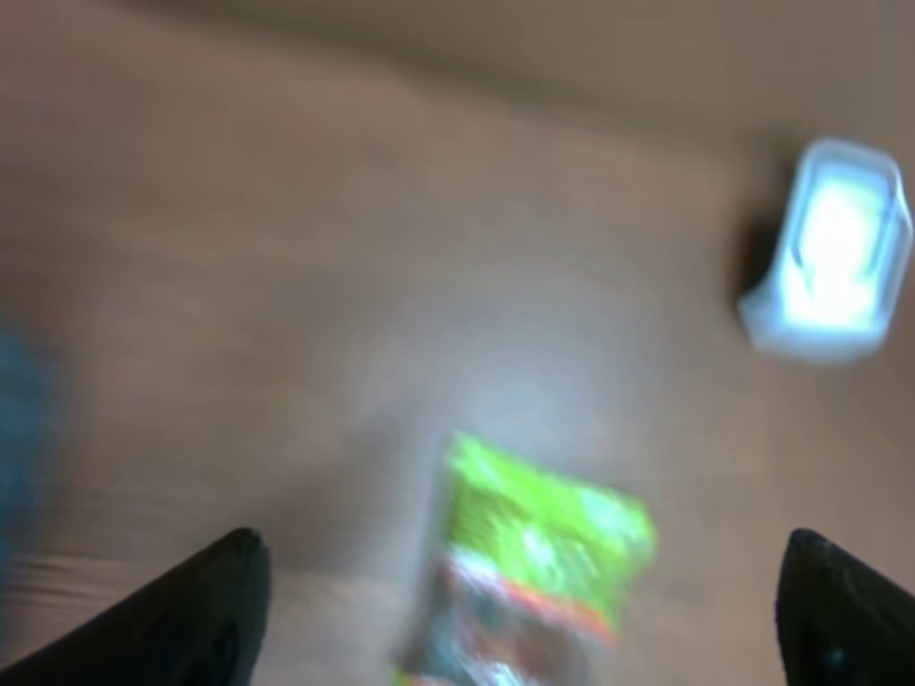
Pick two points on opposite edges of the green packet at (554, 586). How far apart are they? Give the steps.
Actual span ≈ 13.7 cm
Endpoints: (441, 560), (621, 602)
Apparent span = √((621 − 441)² + (602 − 560)²) = 185 px
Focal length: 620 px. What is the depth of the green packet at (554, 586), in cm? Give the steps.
Depth = focal length × actual span / apparent span = 620 × 13.7 / 185 = 45.9 cm
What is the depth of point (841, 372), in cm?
53.8
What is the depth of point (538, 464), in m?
0.461
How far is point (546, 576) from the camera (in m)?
0.435
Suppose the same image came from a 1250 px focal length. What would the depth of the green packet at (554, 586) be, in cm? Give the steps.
Depth = focal length × actual span / apparent span = 1250 × 13.7 / 185 = 92.6 cm
